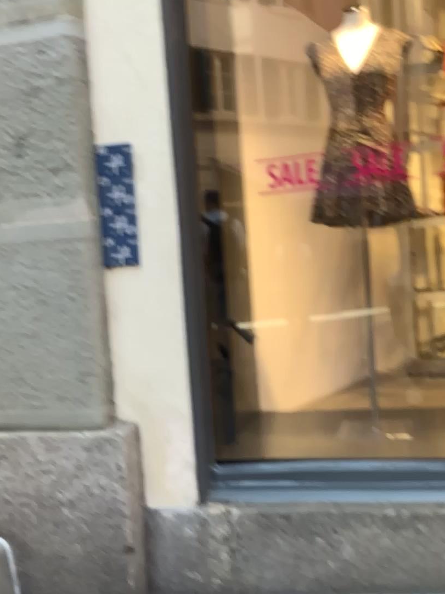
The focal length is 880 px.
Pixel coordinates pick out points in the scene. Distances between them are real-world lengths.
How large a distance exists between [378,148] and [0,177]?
1493mm

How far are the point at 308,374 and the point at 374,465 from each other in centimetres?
147

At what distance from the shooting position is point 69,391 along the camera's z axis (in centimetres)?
324

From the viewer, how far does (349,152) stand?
3.54 metres

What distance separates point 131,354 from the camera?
3339mm

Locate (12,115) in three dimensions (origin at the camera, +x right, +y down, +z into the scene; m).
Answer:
(-0.77, -0.66, 3.23)

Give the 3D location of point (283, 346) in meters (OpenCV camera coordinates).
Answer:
(0.32, 0.26, 4.58)

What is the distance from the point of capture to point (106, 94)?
324 cm

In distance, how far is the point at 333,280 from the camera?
490 centimetres

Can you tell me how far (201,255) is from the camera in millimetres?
3344

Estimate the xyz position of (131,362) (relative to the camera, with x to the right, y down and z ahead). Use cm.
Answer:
(-34, 25, 334)

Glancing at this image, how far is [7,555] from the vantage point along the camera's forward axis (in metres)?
3.27

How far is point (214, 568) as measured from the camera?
130 inches

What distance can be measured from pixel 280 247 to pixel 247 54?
0.96m

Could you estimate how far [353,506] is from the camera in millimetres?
3173
